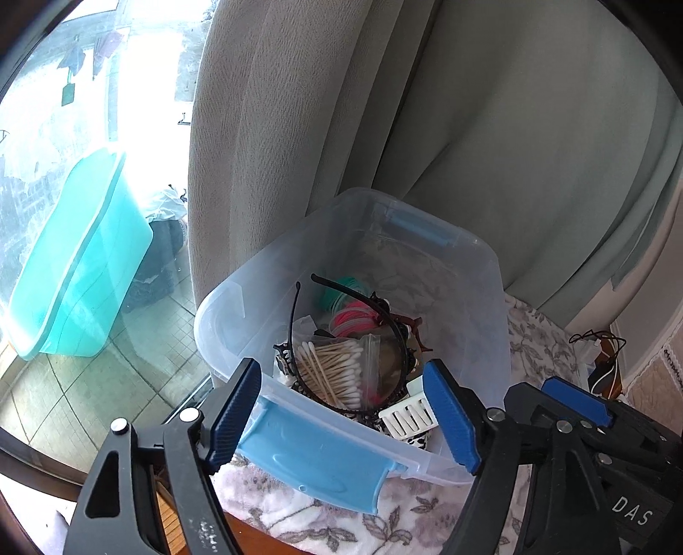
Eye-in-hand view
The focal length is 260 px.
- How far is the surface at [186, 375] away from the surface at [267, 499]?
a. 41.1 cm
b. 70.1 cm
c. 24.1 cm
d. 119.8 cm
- b. 70.1 cm
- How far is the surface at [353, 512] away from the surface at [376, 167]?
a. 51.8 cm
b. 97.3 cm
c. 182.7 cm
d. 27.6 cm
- a. 51.8 cm
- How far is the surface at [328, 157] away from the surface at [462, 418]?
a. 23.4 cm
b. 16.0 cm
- a. 23.4 cm
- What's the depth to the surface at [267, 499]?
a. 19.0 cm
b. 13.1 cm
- a. 19.0 cm
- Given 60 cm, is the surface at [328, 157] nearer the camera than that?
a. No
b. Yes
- b. Yes
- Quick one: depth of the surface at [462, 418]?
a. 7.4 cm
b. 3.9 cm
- a. 7.4 cm
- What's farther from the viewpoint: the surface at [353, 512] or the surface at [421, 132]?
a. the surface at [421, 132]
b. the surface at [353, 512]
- a. the surface at [421, 132]
